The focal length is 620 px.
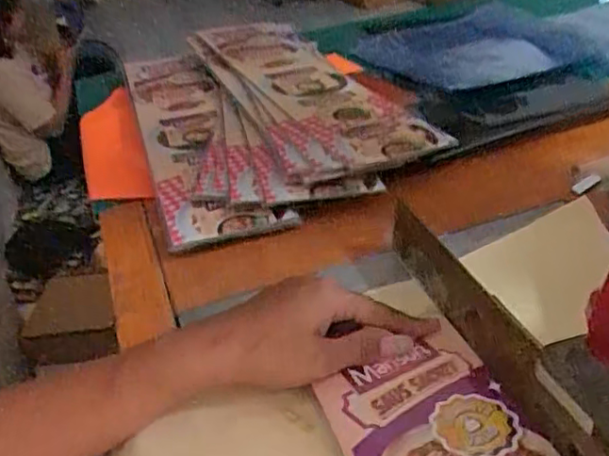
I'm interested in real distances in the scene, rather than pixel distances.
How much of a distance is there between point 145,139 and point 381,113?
0.315 m

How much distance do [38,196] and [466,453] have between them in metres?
2.656

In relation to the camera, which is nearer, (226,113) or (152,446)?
(152,446)

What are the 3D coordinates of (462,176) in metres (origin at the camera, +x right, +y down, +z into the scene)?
(0.170, -0.055, 0.664)

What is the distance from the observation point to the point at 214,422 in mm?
432

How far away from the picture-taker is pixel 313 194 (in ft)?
2.124

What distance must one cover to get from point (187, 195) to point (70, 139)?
2.151 meters

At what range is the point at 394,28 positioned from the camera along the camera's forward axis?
3.480 ft

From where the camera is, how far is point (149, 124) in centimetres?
88.3

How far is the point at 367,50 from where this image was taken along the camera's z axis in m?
1.143

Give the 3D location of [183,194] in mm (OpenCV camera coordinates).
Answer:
(-138, -38, 703)

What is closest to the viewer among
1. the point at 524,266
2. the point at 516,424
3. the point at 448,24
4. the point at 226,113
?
the point at 516,424

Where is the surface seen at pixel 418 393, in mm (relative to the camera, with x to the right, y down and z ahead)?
(78, 114, 425)

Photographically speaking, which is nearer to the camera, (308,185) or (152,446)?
(152,446)

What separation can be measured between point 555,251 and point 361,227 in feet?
0.593

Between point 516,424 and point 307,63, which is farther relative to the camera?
point 307,63

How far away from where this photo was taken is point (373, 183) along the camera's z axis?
648 millimetres

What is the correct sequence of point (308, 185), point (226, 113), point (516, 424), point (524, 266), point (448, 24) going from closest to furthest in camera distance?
point (516, 424) < point (524, 266) < point (308, 185) < point (226, 113) < point (448, 24)

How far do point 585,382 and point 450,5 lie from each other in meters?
0.849

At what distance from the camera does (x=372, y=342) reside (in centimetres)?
44.6

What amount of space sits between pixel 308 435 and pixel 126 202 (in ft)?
1.388

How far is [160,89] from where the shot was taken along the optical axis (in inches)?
39.36

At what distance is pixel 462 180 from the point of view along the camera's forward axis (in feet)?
2.172
